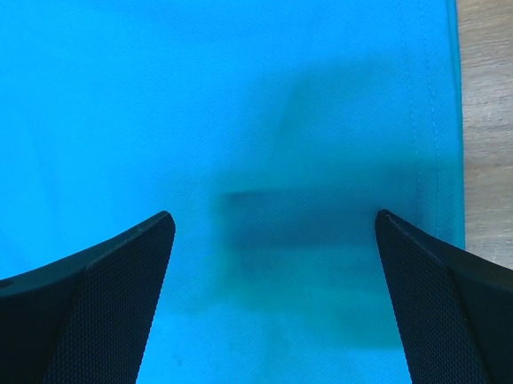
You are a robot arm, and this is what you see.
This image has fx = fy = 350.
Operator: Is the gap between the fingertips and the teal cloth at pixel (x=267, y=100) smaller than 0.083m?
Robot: yes
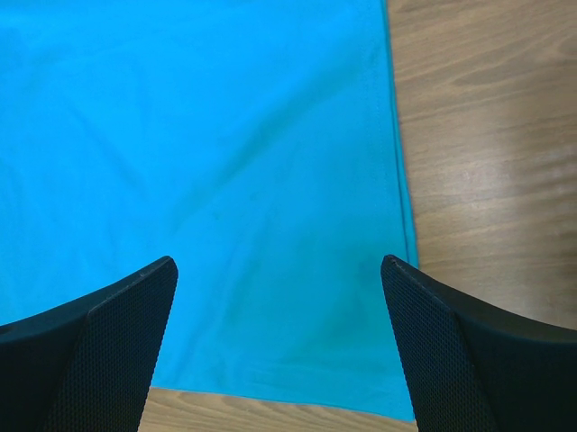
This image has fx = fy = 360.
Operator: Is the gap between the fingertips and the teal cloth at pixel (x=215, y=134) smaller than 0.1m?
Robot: no
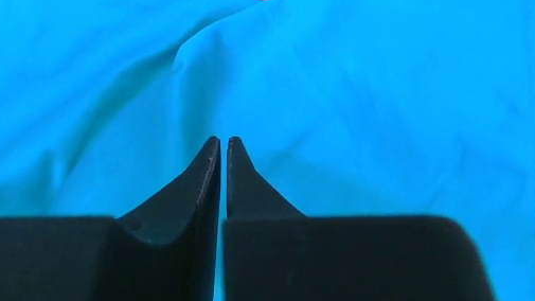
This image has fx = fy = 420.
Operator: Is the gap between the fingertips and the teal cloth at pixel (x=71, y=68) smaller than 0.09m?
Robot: no
